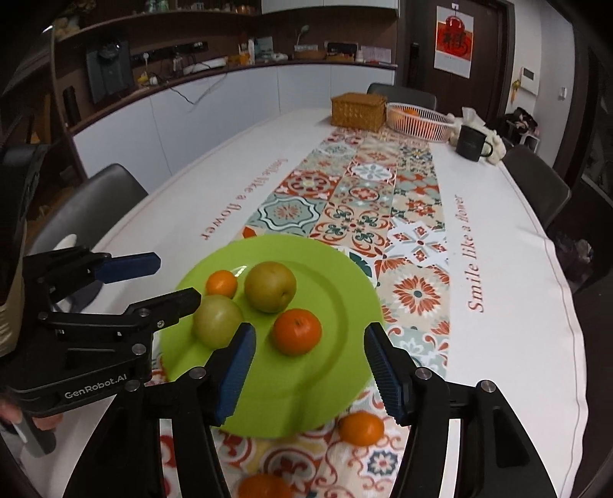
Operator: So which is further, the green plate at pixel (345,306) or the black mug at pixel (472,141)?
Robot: The black mug, I'd say.
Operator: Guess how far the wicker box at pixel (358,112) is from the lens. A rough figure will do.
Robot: That's 0.60 m.
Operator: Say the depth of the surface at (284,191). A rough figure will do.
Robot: 0.39 m.
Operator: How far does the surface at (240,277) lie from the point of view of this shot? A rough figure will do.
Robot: Estimated at 0.26 m.
